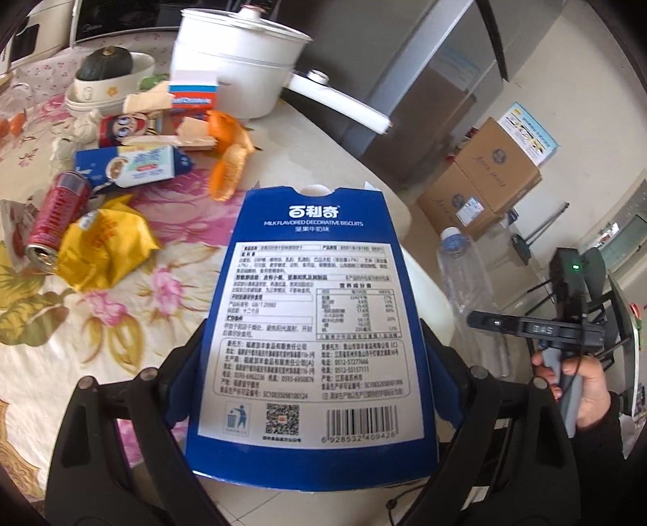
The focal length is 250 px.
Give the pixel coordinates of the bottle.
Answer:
[464, 275]

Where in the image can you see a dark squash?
(105, 65)

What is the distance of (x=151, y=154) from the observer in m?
0.19

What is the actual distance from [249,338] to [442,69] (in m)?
0.66

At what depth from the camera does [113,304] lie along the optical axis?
155 millimetres

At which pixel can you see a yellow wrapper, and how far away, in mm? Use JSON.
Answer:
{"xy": [102, 247], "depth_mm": 156}

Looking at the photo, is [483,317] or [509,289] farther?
[509,289]

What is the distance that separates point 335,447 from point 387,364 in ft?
0.12

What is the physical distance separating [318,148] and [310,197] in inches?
12.51

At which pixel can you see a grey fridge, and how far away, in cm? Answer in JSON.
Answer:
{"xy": [436, 81], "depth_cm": 44.1}

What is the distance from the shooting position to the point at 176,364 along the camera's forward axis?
74 millimetres

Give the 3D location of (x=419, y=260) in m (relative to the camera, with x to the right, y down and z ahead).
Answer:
(0.416, 0.023, 0.903)

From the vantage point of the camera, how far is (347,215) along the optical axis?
0.445 feet

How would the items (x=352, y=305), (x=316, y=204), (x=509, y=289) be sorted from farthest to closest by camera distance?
(x=509, y=289) → (x=316, y=204) → (x=352, y=305)

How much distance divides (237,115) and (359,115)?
0.700 ft

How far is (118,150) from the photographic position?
7.40 inches

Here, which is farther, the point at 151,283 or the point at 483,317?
the point at 483,317

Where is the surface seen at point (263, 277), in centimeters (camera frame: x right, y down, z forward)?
(-2.2, 1.0, 10.9)

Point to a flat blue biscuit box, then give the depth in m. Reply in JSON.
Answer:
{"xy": [311, 315], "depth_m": 0.097}

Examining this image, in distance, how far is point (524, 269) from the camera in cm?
170.8

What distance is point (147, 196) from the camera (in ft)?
0.73

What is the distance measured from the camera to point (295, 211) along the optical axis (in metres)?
0.14

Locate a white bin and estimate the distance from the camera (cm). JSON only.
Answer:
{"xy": [428, 300], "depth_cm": 44.3}
